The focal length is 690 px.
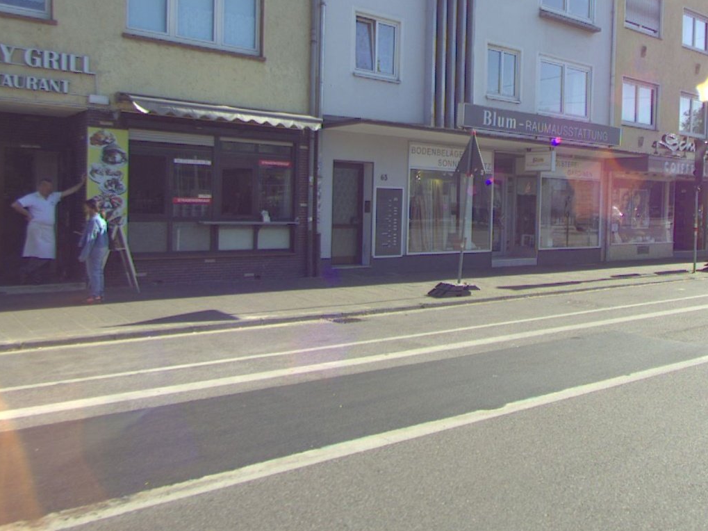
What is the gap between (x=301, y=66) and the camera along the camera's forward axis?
1393cm

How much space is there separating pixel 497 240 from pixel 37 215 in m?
11.7

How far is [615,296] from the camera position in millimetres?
12685

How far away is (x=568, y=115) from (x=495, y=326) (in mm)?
9209

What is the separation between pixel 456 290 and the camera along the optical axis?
495 inches

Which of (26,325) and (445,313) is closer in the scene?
(26,325)

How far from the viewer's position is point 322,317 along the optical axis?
1040cm

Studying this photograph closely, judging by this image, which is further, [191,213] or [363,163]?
[363,163]

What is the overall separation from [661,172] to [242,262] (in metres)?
15.1

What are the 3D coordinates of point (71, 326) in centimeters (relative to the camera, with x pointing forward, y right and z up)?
(907, -353, -72)

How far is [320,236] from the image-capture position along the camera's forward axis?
1440 centimetres

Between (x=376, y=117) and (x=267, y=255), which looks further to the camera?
(x=376, y=117)

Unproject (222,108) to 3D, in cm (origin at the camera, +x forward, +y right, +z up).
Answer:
(1231, -232, 270)

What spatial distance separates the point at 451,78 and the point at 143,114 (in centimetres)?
724

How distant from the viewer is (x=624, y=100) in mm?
20266

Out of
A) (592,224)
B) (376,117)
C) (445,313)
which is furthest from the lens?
(592,224)

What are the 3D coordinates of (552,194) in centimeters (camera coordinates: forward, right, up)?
(1880, 554, 191)

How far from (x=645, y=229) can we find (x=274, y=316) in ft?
65.3

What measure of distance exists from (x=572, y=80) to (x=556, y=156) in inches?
207

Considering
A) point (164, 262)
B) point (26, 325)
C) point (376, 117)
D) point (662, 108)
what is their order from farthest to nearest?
point (662, 108), point (376, 117), point (164, 262), point (26, 325)

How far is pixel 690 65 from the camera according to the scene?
2236cm

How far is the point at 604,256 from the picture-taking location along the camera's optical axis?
2026cm

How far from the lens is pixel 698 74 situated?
2274 centimetres
